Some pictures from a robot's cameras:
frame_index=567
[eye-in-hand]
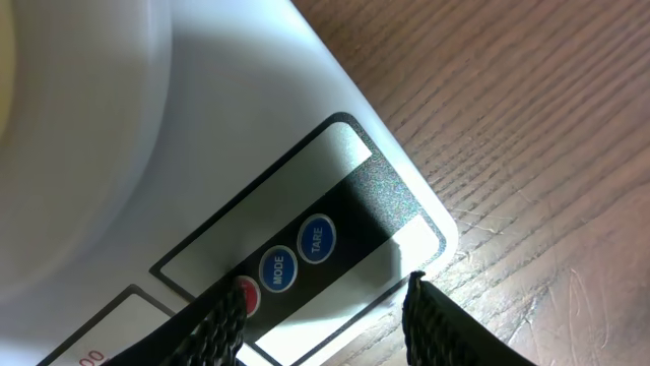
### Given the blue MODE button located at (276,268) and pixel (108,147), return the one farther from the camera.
Farther: the blue MODE button located at (276,268)

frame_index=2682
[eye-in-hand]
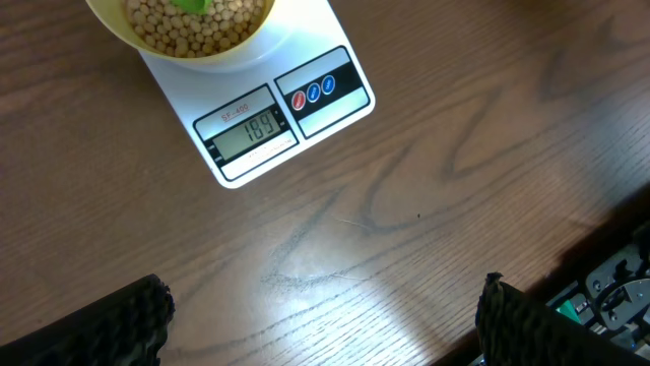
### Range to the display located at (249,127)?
10.6 inches.

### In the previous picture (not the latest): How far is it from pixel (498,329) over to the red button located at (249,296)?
Estimated: 4.0 inches.

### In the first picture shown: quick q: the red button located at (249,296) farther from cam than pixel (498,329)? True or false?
false

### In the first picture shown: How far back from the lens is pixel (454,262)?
It's about 4.8 inches away.

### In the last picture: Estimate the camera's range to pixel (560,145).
It's 13.7 inches away.

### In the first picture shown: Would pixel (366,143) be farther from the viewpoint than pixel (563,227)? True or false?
false

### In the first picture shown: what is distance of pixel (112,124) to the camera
About 2.6 inches from the camera.

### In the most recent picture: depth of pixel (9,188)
Estimated at 9.9 inches.

